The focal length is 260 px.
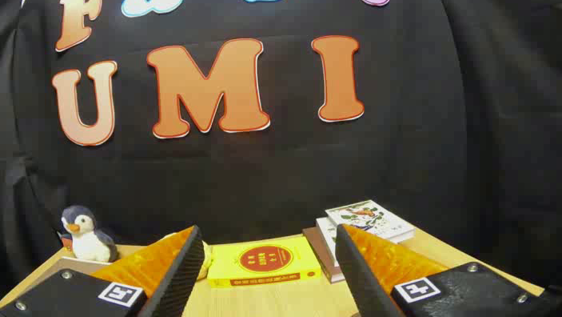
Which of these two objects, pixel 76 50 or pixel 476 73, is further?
pixel 476 73

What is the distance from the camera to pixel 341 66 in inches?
31.73

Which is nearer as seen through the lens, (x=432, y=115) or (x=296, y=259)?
(x=296, y=259)

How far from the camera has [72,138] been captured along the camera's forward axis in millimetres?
746

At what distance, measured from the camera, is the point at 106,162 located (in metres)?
0.78

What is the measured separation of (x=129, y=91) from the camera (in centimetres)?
72.9

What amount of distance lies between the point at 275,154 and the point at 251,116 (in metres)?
0.16

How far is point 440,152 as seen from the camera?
90.6 centimetres

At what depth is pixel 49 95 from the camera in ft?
2.29

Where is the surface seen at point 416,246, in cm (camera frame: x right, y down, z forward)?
(38.0, 29.9, 63.3)

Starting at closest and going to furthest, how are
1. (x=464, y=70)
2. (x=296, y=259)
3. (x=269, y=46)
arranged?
(x=296, y=259) < (x=269, y=46) < (x=464, y=70)

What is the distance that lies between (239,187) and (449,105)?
0.87 metres

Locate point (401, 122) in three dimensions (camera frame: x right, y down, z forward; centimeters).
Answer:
(44.3, -13.6, 88.1)

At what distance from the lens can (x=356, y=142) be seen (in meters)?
0.87

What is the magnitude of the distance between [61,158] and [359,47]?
1.23 m

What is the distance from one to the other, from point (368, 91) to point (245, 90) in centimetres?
41.6

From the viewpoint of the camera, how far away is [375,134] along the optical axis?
87.4 cm
